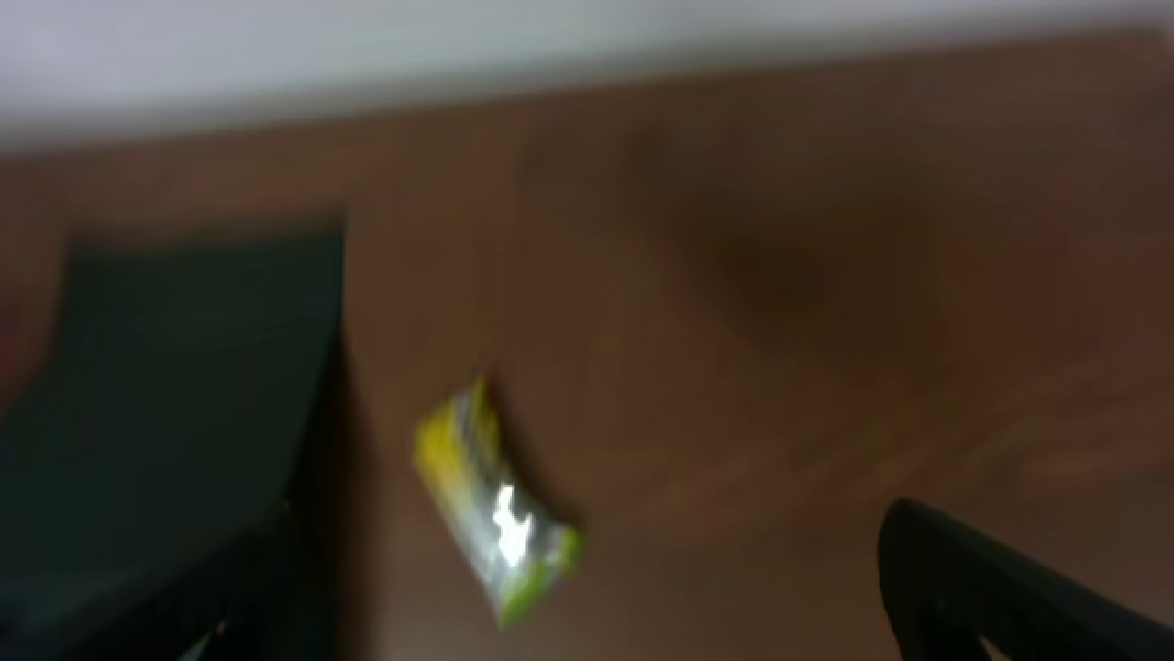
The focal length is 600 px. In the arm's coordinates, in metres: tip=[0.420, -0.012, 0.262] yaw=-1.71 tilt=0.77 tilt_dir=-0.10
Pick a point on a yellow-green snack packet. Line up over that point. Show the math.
Yellow-green snack packet: at (520, 548)
Going straight down, the gripper lands at: (598, 543)
Gap right in the image ≈ -0.047 m
Gap up in the image ≈ -0.004 m
Image right, in the arm's axes = (cos(yaw), sin(yaw)) = (cos(-1.71), sin(-1.71)) = (-0.139, -0.990)
Image up, in the arm's axes = (-sin(yaw), cos(yaw)) = (0.990, -0.139)
Move = gap right × image right + gap up × image up = -0.047 × (-0.139, -0.990) + (-0.004) × (0.990, -0.139) = (0.003, 0.047) m
Target = tip + move = (0.420, -0.012) + (0.003, 0.047) = (0.423, 0.035) m
Length of the move = √(0.003² + 0.047²) = 0.047 m
Lined up to begin with (within 0.02 m)? 0.047 ≥ 0.02, so no
